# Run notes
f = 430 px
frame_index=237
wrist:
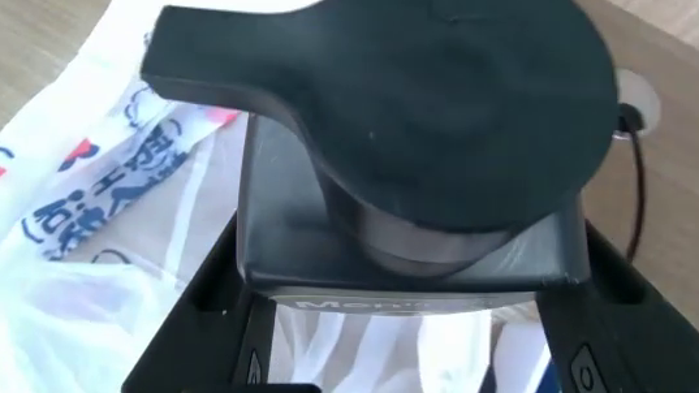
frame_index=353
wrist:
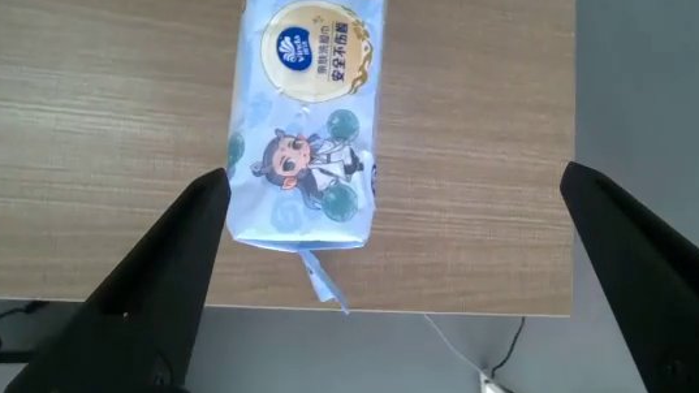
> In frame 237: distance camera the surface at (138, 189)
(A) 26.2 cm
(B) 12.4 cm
(A)
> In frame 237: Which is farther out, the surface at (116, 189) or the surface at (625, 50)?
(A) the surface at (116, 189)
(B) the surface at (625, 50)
(B)
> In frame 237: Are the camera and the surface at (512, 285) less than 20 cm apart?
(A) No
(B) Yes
(B)
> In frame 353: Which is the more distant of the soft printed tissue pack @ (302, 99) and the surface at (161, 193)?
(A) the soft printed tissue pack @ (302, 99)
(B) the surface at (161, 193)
(B)
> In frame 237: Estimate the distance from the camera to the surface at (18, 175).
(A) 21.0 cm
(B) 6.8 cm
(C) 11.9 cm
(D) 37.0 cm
(A)
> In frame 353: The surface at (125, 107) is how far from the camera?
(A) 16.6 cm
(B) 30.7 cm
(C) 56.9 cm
(B)
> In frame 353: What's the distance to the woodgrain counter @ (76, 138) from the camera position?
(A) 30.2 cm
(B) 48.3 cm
(A)
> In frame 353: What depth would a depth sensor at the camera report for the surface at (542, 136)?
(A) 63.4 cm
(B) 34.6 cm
(B)
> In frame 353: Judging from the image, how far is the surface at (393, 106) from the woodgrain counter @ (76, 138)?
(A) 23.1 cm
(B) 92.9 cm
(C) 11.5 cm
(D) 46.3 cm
(A)
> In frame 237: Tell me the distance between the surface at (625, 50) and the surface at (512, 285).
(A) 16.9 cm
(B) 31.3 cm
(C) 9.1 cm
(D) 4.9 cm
(B)
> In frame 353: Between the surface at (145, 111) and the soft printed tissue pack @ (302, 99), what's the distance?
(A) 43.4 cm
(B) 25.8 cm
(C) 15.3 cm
(C)
